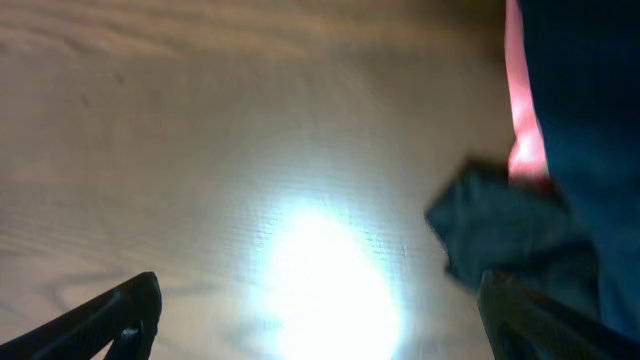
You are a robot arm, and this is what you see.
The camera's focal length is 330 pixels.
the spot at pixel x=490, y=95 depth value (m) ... 0.188
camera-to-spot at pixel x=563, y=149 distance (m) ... 0.159
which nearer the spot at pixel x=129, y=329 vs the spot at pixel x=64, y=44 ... spot at pixel x=129, y=329
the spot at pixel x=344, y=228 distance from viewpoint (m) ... 0.225
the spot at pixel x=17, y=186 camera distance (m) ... 0.291
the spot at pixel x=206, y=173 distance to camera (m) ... 0.242
